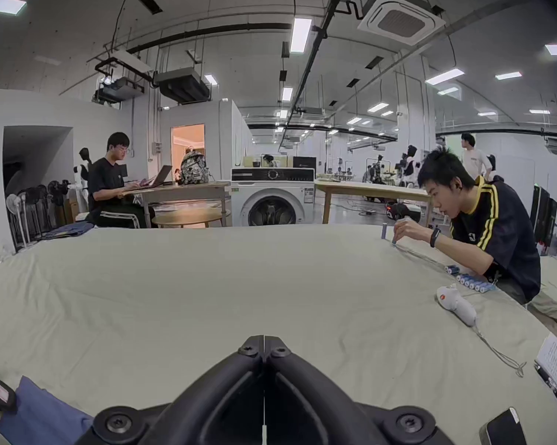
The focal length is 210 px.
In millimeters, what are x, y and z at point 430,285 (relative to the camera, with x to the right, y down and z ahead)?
(417, 156, 458)

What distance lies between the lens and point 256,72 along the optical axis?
6894 mm

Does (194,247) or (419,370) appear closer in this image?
(419,370)

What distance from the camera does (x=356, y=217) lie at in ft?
14.127

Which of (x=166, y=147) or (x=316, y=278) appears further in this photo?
(x=166, y=147)

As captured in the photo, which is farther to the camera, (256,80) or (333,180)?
(256,80)

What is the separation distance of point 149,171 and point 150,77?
279.4cm

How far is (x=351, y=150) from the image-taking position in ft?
25.200

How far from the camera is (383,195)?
1.512 metres

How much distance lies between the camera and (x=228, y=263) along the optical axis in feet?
1.924

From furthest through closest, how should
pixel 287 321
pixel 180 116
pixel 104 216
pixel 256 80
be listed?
pixel 256 80 > pixel 180 116 > pixel 104 216 > pixel 287 321

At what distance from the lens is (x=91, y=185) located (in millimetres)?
1296

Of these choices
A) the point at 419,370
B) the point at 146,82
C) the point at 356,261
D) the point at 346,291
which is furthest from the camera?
the point at 146,82

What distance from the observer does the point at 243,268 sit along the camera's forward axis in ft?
1.824

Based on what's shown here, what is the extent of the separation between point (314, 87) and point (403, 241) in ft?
29.357

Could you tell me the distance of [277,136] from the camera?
26.322ft

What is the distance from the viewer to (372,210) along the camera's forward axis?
4841mm

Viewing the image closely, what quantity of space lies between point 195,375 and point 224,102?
6.874 metres

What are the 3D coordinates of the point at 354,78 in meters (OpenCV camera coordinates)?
(3.244, -6.104, 7.196)

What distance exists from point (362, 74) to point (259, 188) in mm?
8756

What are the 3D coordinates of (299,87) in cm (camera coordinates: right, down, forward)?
(75.2, -444.2, 601.4)

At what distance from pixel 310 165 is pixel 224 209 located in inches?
267.03

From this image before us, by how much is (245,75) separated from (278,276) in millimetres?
8843
